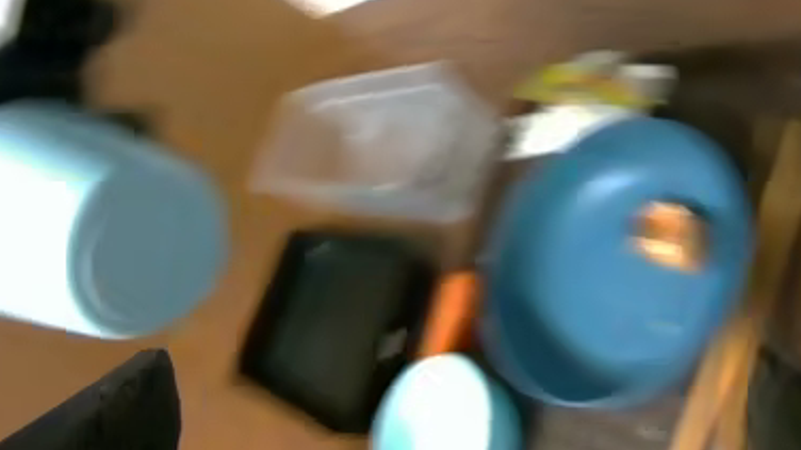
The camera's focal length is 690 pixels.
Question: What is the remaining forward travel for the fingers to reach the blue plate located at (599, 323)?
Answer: The axial distance from the jaws to the blue plate located at (599, 323) is 12.8 in.

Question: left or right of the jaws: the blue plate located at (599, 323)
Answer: To reach the blue plate located at (599, 323), the hand has to go right.

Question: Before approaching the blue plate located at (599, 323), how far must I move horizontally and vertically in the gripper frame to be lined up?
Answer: Aligning the claw with the blue plate located at (599, 323) in the gripper's frame takes 3.6 in right and 9.6 in down.

